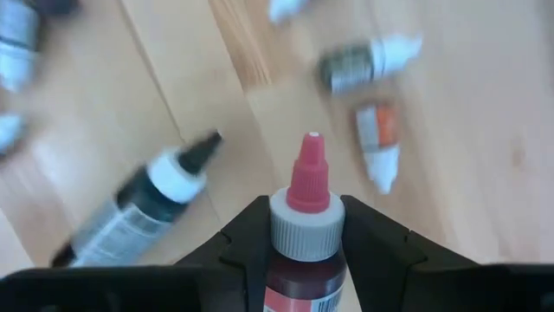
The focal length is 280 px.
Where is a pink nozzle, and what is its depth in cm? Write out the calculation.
Pixel: (308, 177)
Opposite edges: (308, 133), (308, 212)
Span in the image = 212 − 133 = 79 px
Physical span ≈ 2.5 cm
Depth = focal length × physical span ÷ span in the image = 280 × 2.5 ÷ 79 = 8.9 cm
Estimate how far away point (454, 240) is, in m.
0.17
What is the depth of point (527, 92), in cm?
14.8
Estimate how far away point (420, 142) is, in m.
0.16
